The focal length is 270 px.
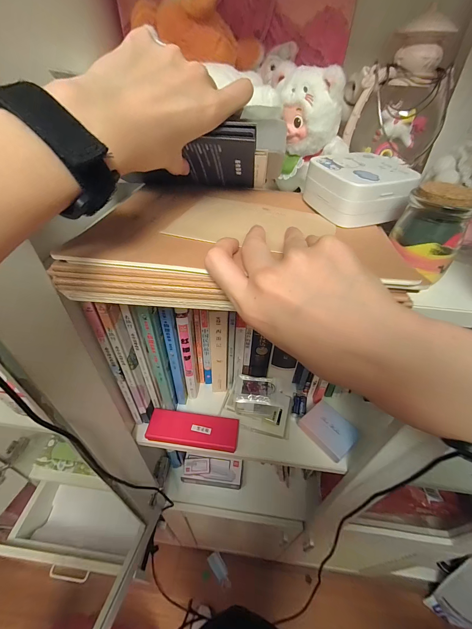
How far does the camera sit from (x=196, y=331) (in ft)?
1.577

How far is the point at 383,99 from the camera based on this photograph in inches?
12.54

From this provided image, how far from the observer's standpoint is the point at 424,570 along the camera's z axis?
116.1 cm

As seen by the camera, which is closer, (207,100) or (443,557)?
(207,100)

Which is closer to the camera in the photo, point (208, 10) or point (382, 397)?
point (382, 397)

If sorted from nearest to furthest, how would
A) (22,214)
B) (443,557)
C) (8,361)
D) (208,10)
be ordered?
(22,214) < (8,361) < (208,10) < (443,557)

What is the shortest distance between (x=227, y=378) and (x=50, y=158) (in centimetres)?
47.6

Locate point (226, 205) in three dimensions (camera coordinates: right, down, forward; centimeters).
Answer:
(-1.0, -11.4, 27.9)

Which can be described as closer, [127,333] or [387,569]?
[127,333]

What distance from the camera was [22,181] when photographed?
121 millimetres

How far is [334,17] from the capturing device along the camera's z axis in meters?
0.310

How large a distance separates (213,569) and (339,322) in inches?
58.73

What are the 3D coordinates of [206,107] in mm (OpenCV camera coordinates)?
(-21, -147, 190)

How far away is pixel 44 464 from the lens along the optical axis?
2.547 feet

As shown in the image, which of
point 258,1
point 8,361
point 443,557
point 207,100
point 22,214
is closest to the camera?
point 22,214

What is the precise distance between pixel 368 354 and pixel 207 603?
151.4cm

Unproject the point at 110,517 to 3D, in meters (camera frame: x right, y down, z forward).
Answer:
(-0.453, 0.731, 0.965)

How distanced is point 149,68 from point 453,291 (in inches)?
11.89

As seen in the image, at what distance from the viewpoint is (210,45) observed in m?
0.294

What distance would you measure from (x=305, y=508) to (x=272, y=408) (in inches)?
18.01

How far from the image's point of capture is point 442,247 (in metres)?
0.215

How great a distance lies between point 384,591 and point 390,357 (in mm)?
1740

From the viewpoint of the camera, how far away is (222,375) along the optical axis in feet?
1.750
